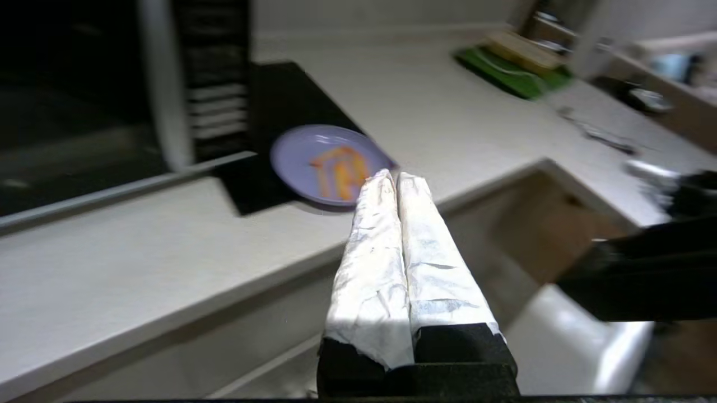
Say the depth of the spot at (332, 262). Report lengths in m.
0.567 m
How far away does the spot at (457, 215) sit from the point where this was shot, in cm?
78.8 cm
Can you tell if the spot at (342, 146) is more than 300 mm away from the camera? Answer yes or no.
yes
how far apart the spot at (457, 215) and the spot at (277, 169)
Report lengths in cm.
41.2 cm
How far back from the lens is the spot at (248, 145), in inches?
22.5 in
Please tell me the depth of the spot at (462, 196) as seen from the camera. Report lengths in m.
0.682 m
